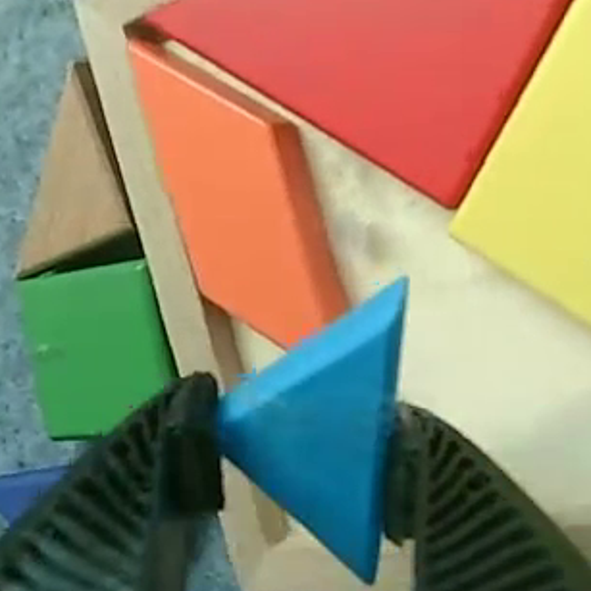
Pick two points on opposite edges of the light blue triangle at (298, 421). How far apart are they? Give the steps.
Actual size ≈ 2.4 cm
Edges: (217, 412), (391, 433)
Size in the image = sqrt((391 - 217)^2 + (433 - 412)^2) = 175 px
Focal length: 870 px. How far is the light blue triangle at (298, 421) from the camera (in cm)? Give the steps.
Depth = focal length * actual size / size in the image = 870 * 2.4 / 175 = 11.9 cm
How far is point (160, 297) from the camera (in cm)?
16.1
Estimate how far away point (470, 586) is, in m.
0.088
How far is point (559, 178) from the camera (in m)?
0.126
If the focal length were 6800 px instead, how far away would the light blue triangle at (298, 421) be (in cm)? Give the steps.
Depth = focal length * actual size / size in the image = 6800 * 2.4 / 175 = 93.3 cm
